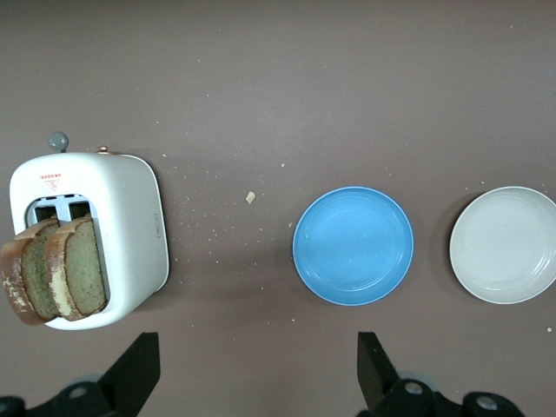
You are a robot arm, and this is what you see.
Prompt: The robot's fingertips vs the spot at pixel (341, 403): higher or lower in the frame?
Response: Higher.

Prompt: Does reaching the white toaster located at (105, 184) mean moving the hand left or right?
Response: left

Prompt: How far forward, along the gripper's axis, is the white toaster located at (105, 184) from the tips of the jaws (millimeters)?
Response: 246

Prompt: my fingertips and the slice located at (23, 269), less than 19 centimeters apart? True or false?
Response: False.

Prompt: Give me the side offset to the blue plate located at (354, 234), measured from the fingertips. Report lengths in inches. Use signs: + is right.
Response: +5.2

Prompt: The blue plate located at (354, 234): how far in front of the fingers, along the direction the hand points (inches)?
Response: 15.7

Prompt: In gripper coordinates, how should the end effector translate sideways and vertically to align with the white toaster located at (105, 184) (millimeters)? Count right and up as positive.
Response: -201, +74

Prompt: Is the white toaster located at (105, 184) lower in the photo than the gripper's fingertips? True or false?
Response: False.

